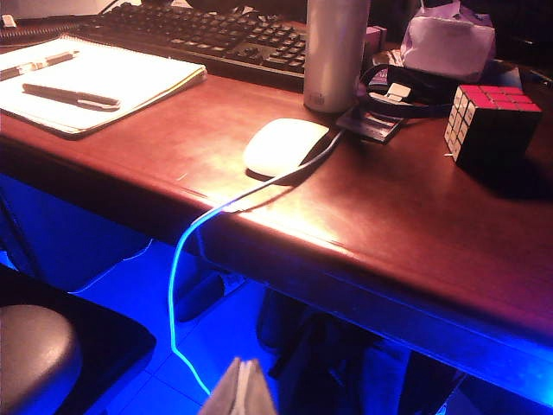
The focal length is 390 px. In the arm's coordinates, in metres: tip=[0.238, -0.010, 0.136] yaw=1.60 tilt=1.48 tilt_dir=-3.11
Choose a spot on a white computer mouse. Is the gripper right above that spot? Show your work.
White computer mouse: pixel (284, 145)
Where the gripper would land: below the picture
Error right in the picture ≈ 0.005 m
Error up in the picture ≈ 0.282 m
Picture right, in the arm's axes = (cos(yaw), sin(yaw)) = (cos(1.60), sin(1.60)) = (-0.029, 1.000)
Picture up, in the arm's axes = (-sin(yaw), cos(yaw)) = (-1.000, -0.029)
Move = error right · picture right + error up · picture up = 0.005 · (-0.029, 1.000) + 0.282 · (-1.000, -0.029) = (-0.282, -0.003) m
New position = tip + move = (0.238, -0.010) + (-0.282, -0.003) = (-0.044, -0.013) m
Distance to move = √((-0.282)² + (-0.003)²) = 0.282 m
Lined up (within 0.02 m)? 0.282 ≥ 0.02, so no
